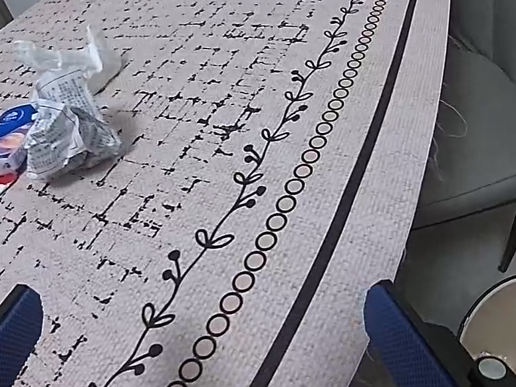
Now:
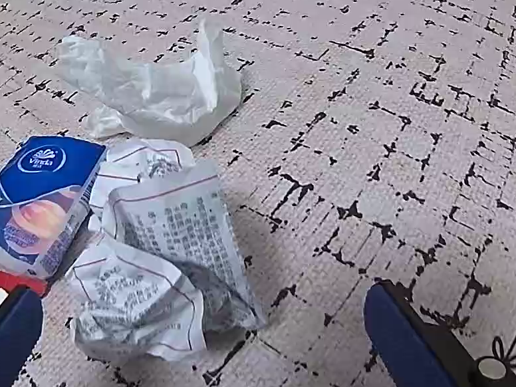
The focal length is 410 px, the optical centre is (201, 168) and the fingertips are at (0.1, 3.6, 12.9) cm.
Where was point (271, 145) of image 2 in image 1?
[136, 82]
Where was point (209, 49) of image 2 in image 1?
[93, 38]
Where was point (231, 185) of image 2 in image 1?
[113, 104]
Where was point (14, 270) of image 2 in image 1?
out of view
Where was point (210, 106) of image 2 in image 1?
[99, 69]
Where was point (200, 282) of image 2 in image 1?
[78, 115]
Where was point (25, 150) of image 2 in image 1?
[0, 116]
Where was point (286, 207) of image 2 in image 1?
[141, 104]
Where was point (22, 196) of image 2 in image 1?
[0, 134]
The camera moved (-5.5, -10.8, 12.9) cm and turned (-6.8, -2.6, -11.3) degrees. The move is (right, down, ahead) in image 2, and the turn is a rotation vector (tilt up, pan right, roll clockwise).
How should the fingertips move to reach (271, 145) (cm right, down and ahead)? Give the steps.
In image 1: (136, 82)
Lens distortion: small
Without the rotation = (136, 82) rotated by (6.8, 2.6, 11.3) degrees = (176, 21)
Parallax in y = 21 − 145 = -124 px
Pixels from centre = 21 − 168 = -147 px
Depth = (focal length × move down − pixels from centre × move ahead) ÷ parallax = (410 × (-10.8) − (-147) × 12.9) ÷ (-124) = (-4428 − (-1896.3)) ÷ (-124) = -2531.7 ÷ (-124) = 20.4 cm
Right of the camera = (x − centre x) × depth ÷ focal length = (271 − 201) × 20.4 ÷ 410 = 3.5 cm
Down from the camera = (y − centre y) × depth ÷ focal length = (145 − 168) × 20.4 ÷ 410 = -1.1 cm
From the fingertips = (right, down, depth) − fingertips = (3.5, -1.1, 20.4) − (0.1, 3.6, 12.9) = (3.4, -4.7, 7.5) cm
Between the fingers? no
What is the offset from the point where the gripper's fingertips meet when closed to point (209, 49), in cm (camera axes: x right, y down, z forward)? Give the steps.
In image 1: (93, 38)
Lens distortion: too large to triangulate
Depth by eye ≈ 19.5 cm
Right of the camera = (x − centre x) × depth ÷ focal length = (209 − 201) × 19.5 ÷ 410 = 0.4 cm
Down from the camera = (y − centre y) × depth ÷ focal length = (49 − 168) × 19.5 ÷ 410 = -5.7 cm
From the fingertips = (right, down, depth) − fingertips = (0.4, -5.7, 19.5) − (0.1, 3.6, 12.9) = (0.3, -9.3, 6.6) cm
Between the fingers? no
